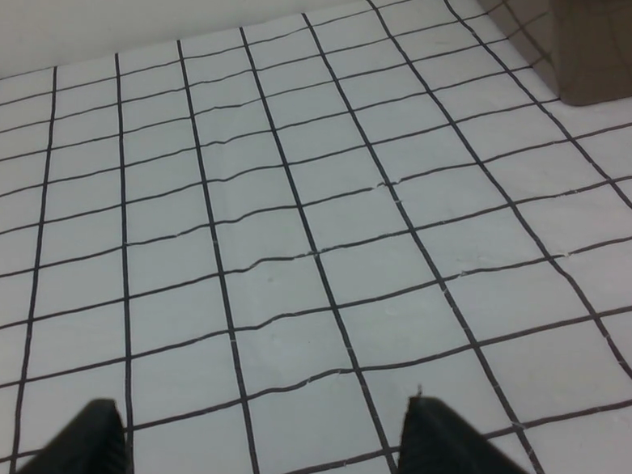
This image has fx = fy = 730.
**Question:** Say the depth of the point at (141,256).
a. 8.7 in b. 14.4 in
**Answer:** b

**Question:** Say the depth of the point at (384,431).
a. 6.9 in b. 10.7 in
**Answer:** b

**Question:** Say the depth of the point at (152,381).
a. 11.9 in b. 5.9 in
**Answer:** a

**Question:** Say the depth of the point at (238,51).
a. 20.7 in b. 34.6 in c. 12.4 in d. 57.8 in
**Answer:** a

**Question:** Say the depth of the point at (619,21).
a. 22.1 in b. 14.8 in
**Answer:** b

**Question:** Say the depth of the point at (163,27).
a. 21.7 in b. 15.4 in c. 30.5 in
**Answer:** a

